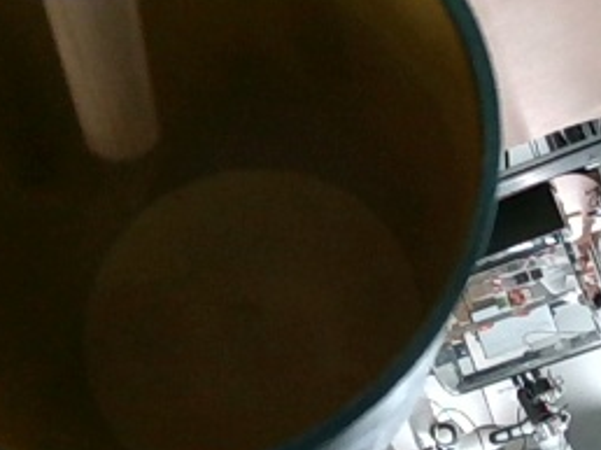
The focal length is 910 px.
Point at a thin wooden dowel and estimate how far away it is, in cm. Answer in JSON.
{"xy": [110, 73], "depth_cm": 13.6}
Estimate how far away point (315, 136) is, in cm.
16.5
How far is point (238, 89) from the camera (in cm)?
15.8
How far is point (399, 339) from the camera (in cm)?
16.7
